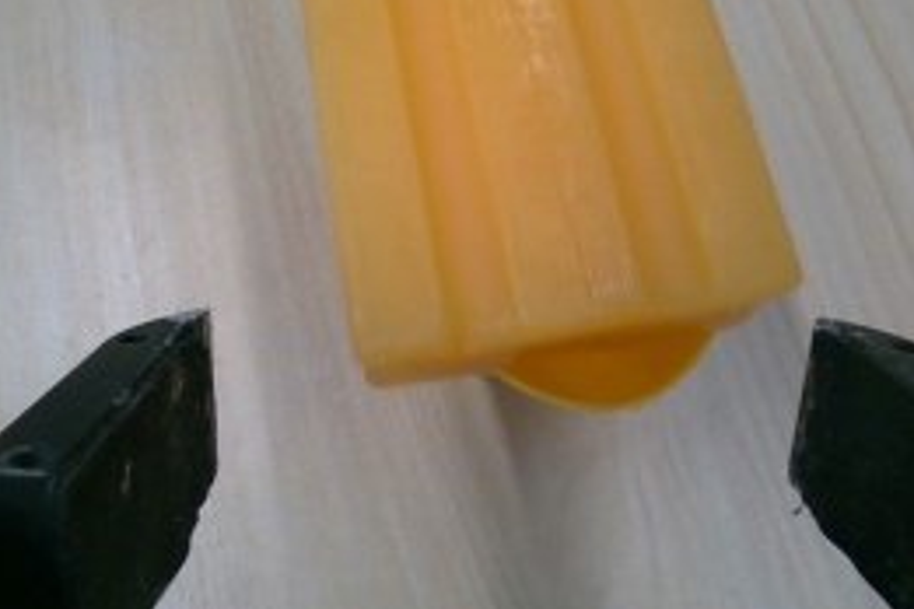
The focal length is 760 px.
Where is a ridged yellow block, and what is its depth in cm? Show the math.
Position in the image: (558, 211)
Edges: (328, 159), (744, 101)
Size in pixels = sqrt((744 - 328)^2 + (159 - 101)^2) = 420 px
Physical size ≈ 7.0 cm
Distance from the camera = focal length * physical size / size in pixels = 760 * 7.0 / 420 = 12.7 cm
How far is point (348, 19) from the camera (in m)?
0.13
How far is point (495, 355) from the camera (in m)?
0.12
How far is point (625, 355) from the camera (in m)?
0.14
